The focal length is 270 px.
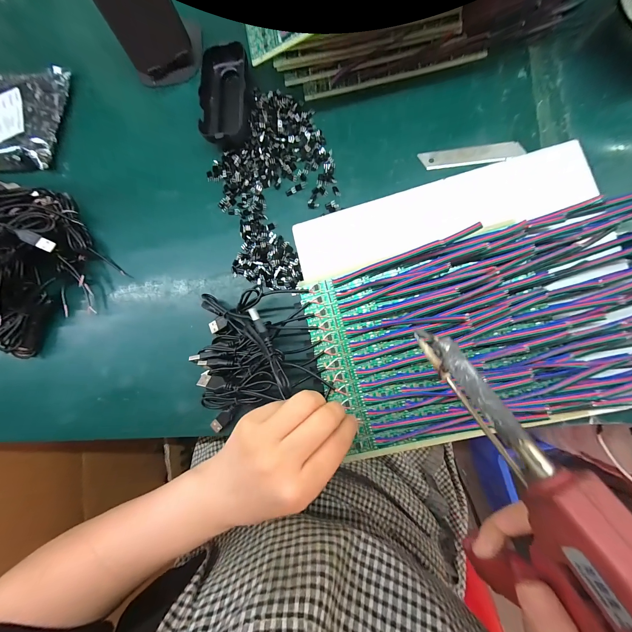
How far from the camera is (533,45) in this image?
0.270 m

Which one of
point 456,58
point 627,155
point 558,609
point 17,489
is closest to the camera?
point 558,609

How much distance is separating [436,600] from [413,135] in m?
0.401

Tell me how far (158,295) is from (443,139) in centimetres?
36.3

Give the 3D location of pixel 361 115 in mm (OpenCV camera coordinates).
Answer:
(51, -223, 299)

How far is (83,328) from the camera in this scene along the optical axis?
332mm

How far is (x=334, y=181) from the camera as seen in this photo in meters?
0.294

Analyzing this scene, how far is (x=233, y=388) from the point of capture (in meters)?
0.255

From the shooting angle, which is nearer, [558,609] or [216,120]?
[558,609]

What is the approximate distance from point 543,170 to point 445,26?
0.594 ft

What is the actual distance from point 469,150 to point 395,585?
37.8cm

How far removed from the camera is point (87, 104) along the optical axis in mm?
350

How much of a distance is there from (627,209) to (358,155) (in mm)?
235

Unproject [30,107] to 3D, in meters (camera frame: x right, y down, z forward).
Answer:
(-0.368, -0.268, 0.345)

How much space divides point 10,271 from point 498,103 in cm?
56.8

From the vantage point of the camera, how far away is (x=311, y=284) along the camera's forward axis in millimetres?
253

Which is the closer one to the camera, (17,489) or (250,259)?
(250,259)

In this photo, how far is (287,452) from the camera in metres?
0.166

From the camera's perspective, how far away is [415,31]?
0.271 m

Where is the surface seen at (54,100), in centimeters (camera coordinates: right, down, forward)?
(-34.0, -28.1, 34.9)

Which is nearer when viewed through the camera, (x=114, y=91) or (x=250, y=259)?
(x=250, y=259)

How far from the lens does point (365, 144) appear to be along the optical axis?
11.74 inches

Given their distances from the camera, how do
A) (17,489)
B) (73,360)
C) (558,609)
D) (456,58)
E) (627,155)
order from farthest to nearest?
1. (17,489)
2. (73,360)
3. (456,58)
4. (627,155)
5. (558,609)
